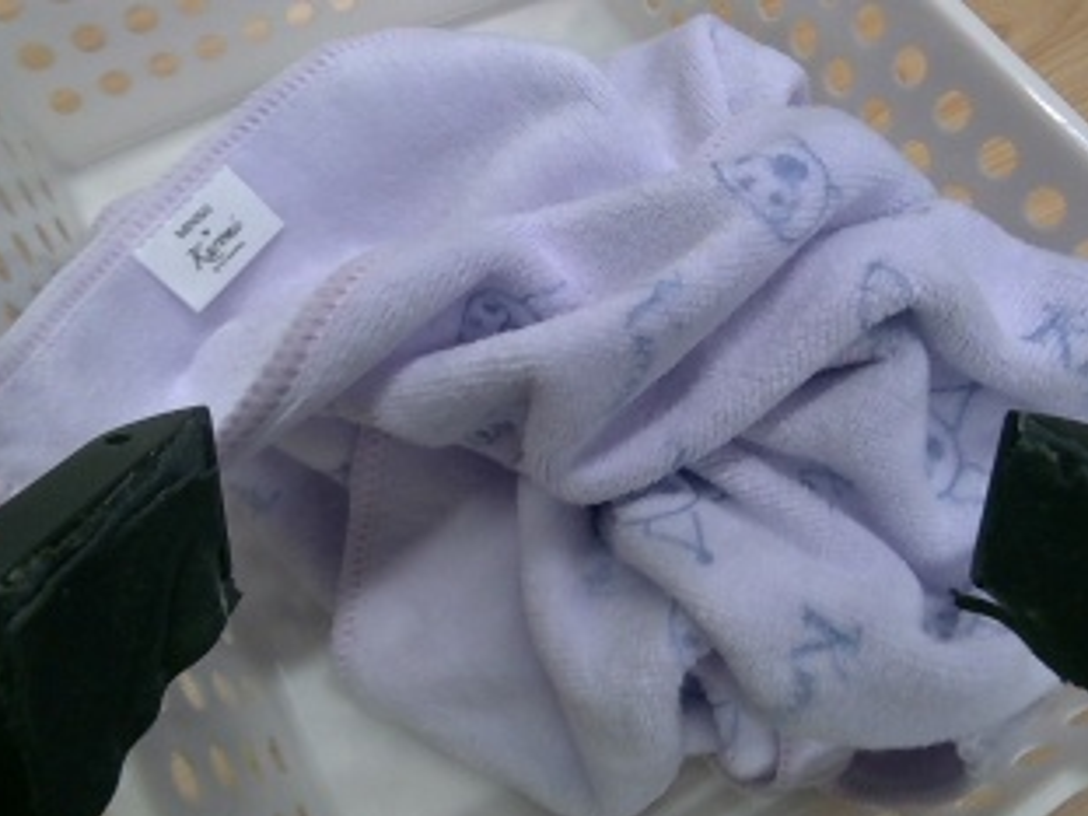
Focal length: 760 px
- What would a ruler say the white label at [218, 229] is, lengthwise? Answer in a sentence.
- It's 2.8 centimetres long.
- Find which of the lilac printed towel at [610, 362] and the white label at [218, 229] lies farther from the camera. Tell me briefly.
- Farther: the white label
